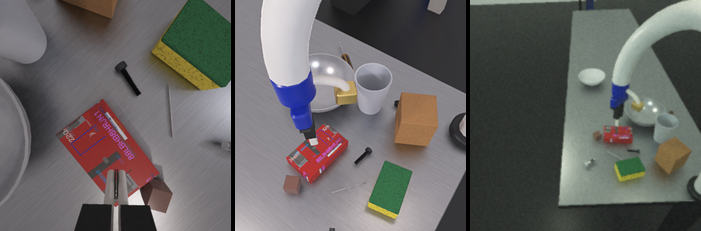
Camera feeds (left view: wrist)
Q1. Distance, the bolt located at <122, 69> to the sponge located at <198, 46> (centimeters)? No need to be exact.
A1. 8 centimeters

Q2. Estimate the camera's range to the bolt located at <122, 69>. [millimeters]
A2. 170 millimeters

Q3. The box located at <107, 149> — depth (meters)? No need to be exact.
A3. 0.16 meters

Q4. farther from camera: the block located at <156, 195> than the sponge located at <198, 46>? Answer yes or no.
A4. yes

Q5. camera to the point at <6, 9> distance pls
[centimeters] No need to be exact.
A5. 10 centimeters

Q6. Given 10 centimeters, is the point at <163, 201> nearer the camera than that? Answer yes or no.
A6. no

